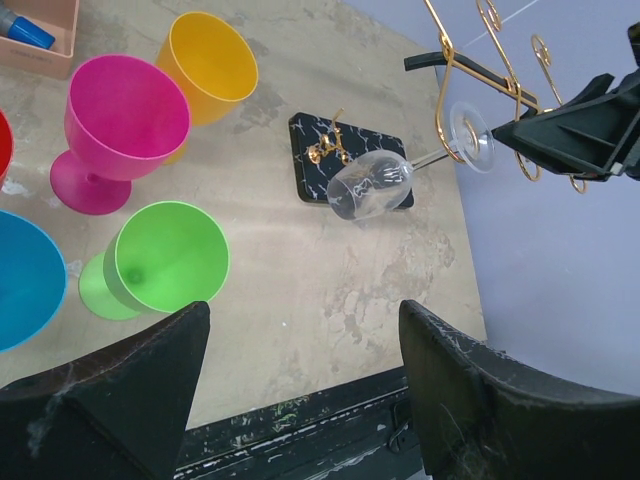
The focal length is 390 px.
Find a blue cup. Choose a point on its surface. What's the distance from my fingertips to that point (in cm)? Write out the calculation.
Where the fingertips would meet: at (303, 308), depth ≈ 14.8 cm
Blue cup: at (32, 262), depth ≈ 25.5 cm
Forward = object depth − fingertip depth = 25.5 − 14.8 = 10.7 cm
Right of the fingertips ≈ -18.6 cm
Down from the fingertips ≈ -1.2 cm
Straight-line distance = √(forward² + right² + down²) = √(10.7² + (-18.6)² + (-1.2)²) = 21.5 cm
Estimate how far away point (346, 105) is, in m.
0.70
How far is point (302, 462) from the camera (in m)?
0.49
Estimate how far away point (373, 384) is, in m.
0.61
